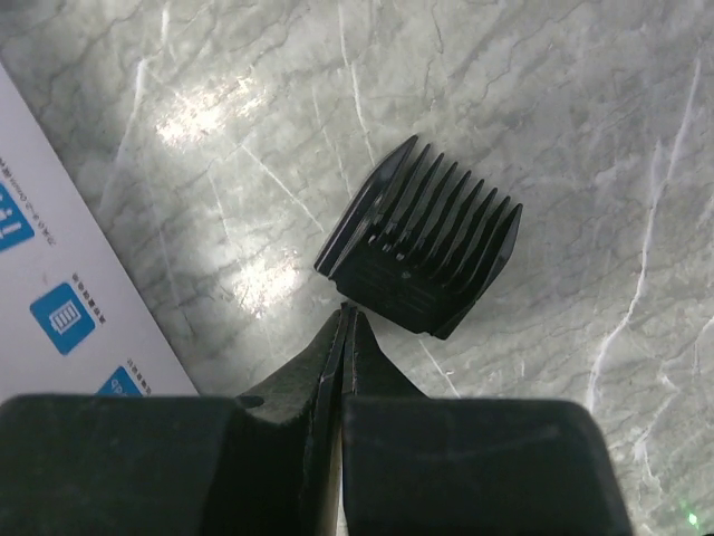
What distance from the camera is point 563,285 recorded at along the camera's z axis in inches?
5.68

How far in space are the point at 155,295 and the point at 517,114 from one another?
12.9 cm

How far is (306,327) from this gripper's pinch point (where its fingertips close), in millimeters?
16

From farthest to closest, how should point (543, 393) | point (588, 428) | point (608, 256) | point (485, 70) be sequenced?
1. point (543, 393)
2. point (608, 256)
3. point (485, 70)
4. point (588, 428)

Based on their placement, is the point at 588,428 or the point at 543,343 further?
the point at 543,343

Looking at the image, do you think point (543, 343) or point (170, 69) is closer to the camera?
point (170, 69)

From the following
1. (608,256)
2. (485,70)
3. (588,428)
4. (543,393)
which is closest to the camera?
(588,428)

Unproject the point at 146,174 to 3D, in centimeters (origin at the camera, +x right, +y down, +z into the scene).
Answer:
(-6.7, -2.8, 13.3)

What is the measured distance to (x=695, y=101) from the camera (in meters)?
0.121

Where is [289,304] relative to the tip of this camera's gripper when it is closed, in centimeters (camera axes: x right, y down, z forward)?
(-2.1, -0.5, 0.1)

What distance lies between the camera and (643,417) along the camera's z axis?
0.165m

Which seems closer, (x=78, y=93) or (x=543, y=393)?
(x=78, y=93)

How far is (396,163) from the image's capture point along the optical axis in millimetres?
126

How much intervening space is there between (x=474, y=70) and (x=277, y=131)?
58 millimetres

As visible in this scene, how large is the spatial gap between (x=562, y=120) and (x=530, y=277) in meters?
0.049

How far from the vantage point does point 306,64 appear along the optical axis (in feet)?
0.393

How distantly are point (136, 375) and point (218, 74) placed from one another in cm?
9.3

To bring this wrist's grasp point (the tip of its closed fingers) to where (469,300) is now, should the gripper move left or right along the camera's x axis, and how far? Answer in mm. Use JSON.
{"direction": "right", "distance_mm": 38}

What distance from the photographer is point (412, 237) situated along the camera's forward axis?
0.131 m

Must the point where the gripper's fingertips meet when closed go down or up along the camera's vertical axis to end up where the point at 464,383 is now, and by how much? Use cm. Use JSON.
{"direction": "down", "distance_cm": 2.5}

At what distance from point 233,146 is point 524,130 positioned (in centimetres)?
8.5

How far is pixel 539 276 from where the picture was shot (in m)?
0.143

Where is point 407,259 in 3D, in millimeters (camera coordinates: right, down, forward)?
(13, -2, 133)

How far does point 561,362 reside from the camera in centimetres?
15.6

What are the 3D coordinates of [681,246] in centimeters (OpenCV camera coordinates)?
(10.0, -0.6, 13.8)

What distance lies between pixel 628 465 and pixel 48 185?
0.227 m

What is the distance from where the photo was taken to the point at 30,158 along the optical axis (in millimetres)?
120
